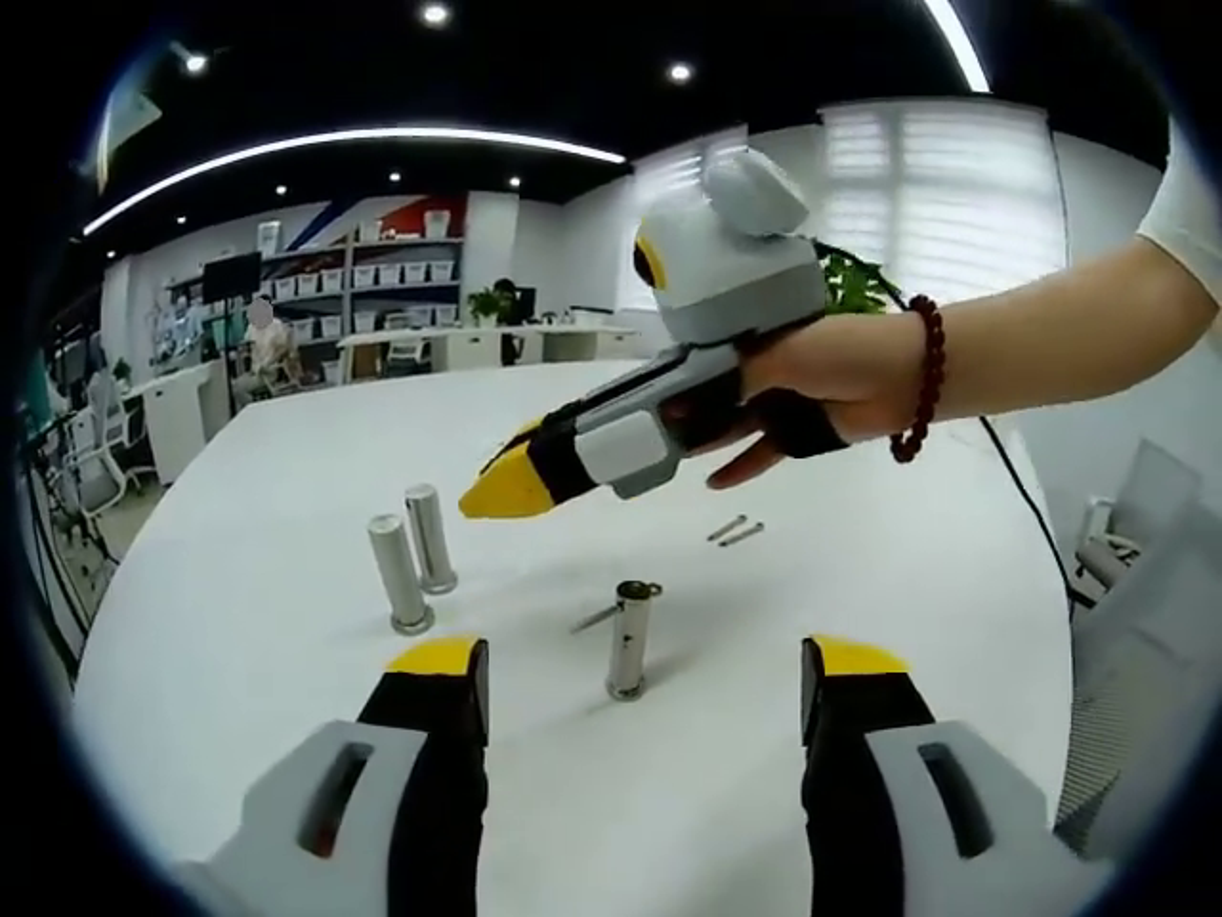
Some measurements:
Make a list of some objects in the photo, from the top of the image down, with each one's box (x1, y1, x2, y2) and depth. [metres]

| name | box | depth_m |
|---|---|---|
| white window blind | [617, 126, 747, 309] | 3.133 |
| white storage bin | [430, 260, 454, 283] | 4.270 |
| white storage bin | [376, 262, 403, 287] | 3.876 |
| white storage bin | [321, 269, 344, 294] | 3.442 |
| green potted plant | [468, 288, 510, 327] | 3.073 |
| white storage bin | [353, 311, 378, 332] | 3.888 |
| silver metal cylinder | [405, 483, 456, 594] | 0.214 |
| silver metal cylinder | [367, 514, 433, 634] | 0.180 |
| silver metal cylinder | [605, 581, 657, 701] | 0.162 |

